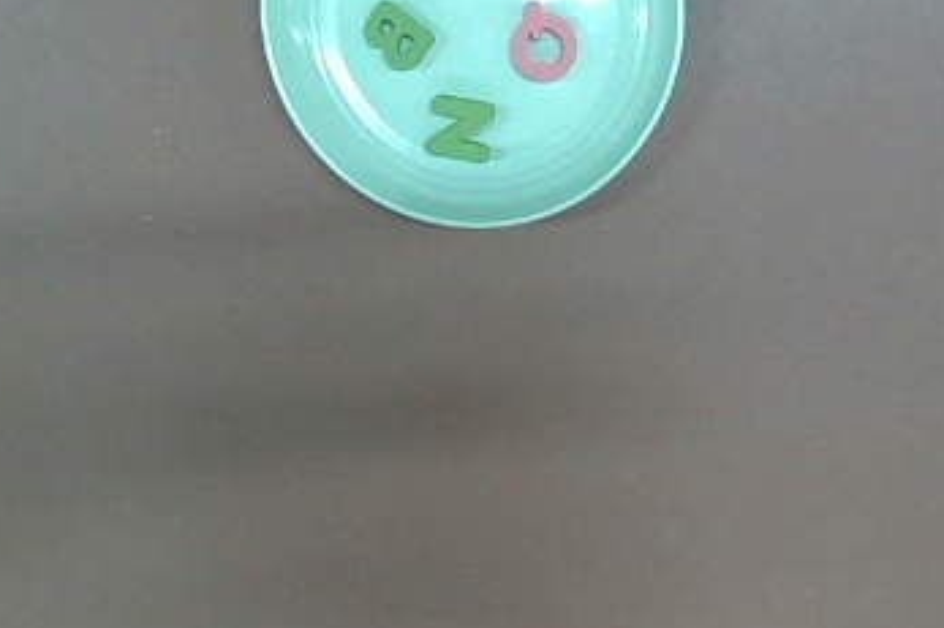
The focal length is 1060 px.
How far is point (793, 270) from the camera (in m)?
0.543
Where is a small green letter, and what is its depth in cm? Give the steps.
Location: (401, 36)
Opposite edges: (370, 15), (422, 59)
Apparent span = sqrt((422 - 370)^2 + (59 - 15)^2) = 68 px
Physical span: about 3.2 cm
Depth = focal length * physical span / apparent span = 1060 * 3.2 / 68 = 49.9 cm
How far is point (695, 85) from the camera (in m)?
0.521
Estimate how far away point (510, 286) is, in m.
0.545
